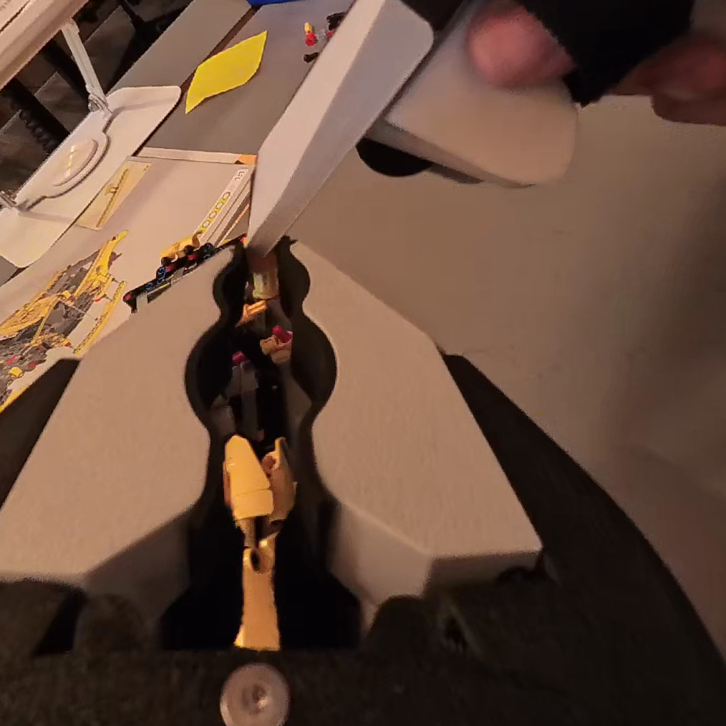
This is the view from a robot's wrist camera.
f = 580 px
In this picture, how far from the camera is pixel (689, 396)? 20.0 centimeters
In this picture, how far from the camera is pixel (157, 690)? 5.2 centimeters
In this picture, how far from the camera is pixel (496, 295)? 24.6 centimeters
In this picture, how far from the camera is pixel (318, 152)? 12.2 centimeters
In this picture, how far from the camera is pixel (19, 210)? 50.8 centimeters
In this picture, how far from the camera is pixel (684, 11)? 11.2 centimeters
